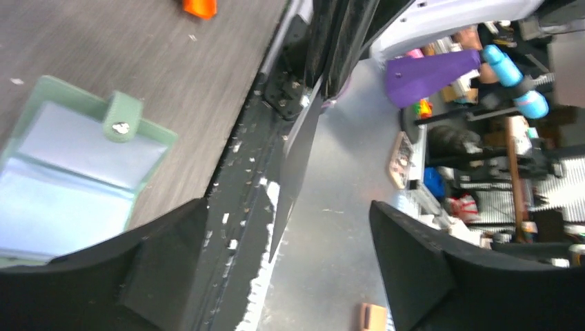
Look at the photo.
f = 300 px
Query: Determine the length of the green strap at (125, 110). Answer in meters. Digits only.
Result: 0.039
